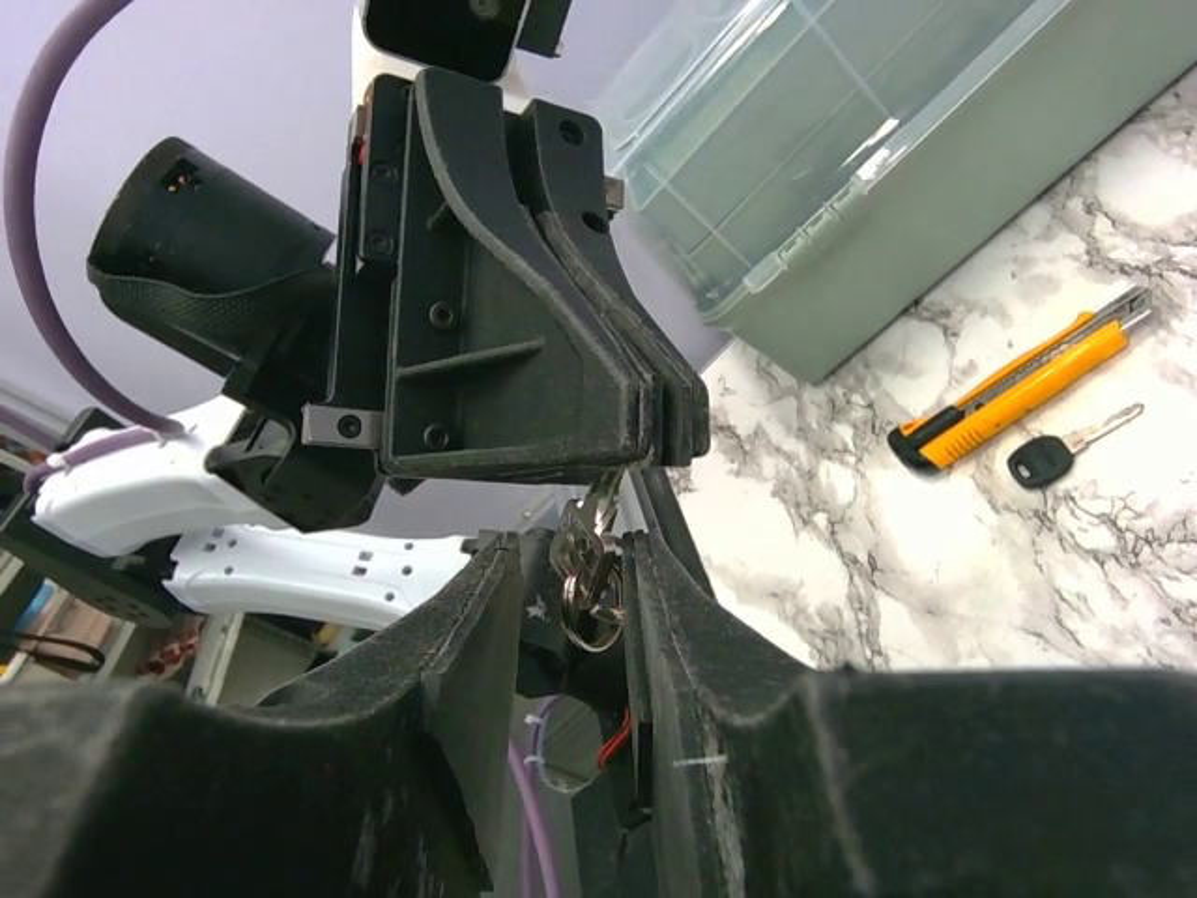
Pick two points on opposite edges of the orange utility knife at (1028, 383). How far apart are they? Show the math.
Real span ≈ 2.7 cm
Edge pixels: (1014, 360), (1040, 403)
Span in pixels = √((1040 - 1014)² + (403 - 360)²) = 50 px
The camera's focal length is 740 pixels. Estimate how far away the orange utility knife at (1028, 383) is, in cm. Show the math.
Depth = focal length · real span / span in pixels = 740 · 2.7 / 50 = 40.0 cm
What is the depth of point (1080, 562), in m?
0.329
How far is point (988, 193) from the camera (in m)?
0.443
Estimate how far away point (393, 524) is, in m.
0.767
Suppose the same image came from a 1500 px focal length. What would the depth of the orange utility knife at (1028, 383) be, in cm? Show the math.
Depth = focal length · real span / span in pixels = 1500 · 2.7 / 50 = 81.0 cm
